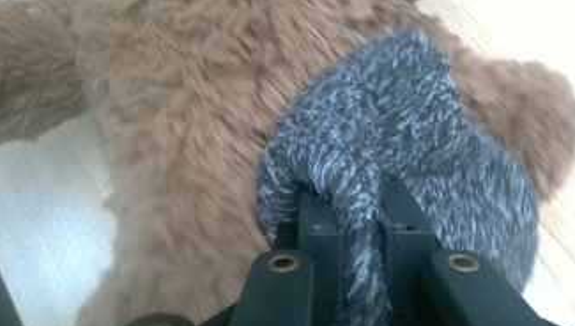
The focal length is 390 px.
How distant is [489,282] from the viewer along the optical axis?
63 mm

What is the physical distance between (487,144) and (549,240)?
0.106 metres

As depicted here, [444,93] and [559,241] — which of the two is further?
[559,241]

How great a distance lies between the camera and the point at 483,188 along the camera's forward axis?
11.1 centimetres

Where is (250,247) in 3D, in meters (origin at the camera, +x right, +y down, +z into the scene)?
(-0.011, 0.026, 0.117)

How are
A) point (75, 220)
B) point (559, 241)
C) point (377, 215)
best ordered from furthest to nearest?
point (75, 220), point (559, 241), point (377, 215)

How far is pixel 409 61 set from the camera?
12.5cm

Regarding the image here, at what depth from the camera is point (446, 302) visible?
0.201ft

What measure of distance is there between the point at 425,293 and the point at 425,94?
7.0 cm

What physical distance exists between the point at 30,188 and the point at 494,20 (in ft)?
0.940

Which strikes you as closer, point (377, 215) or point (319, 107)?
point (377, 215)

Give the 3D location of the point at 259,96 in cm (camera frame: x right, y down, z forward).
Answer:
(-1.0, -2.4, 14.1)

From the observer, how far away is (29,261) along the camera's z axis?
7.87 inches

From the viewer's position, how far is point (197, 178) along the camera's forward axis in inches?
5.01

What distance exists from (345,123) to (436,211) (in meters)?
0.035

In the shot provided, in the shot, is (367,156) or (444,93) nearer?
(367,156)

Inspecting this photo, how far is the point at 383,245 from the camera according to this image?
0.267ft

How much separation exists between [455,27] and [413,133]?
0.517 feet

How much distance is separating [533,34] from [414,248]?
0.220m

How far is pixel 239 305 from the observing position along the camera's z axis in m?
0.061

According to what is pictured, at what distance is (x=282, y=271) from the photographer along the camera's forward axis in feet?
0.227

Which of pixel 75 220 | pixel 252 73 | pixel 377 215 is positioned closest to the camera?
pixel 377 215

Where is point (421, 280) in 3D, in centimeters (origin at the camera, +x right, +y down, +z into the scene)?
(2.6, 2.2, 7.1)
